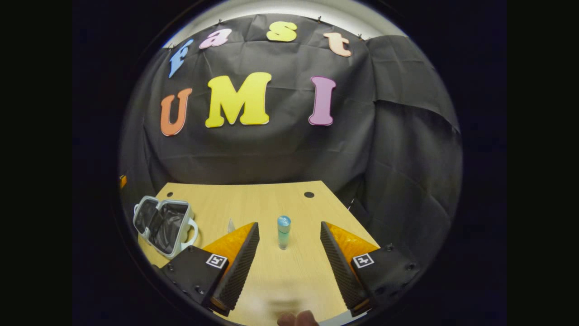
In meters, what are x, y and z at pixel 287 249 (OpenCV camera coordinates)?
(0.006, 0.257, 0.412)

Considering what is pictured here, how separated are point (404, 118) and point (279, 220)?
869mm

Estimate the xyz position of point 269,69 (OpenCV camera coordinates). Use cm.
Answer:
(-8.4, -61.3, 56.1)

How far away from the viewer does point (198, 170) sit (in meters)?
0.742

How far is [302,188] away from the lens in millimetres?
784

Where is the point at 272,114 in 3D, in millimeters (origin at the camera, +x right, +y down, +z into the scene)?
(-66, -346, 669)

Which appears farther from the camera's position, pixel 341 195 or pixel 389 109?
pixel 341 195

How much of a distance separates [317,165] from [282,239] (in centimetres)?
57.1

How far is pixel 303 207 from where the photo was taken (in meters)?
0.626

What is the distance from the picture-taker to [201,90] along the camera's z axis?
568 mm

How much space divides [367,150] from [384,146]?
124 mm

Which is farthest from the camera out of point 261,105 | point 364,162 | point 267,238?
point 364,162

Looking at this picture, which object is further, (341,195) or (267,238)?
(341,195)

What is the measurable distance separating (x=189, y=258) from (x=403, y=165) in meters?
0.938

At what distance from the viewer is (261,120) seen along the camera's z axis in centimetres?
67.3

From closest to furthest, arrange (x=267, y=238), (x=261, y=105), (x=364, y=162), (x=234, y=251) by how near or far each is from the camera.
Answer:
(x=234, y=251) < (x=267, y=238) < (x=261, y=105) < (x=364, y=162)

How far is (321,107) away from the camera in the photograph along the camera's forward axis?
683 millimetres

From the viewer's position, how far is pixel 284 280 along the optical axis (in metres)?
0.304

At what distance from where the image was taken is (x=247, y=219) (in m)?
0.531

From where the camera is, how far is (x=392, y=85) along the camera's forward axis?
1.834 feet

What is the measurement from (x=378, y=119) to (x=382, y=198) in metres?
0.557

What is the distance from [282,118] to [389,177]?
71.9cm

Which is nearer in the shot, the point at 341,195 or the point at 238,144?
the point at 238,144
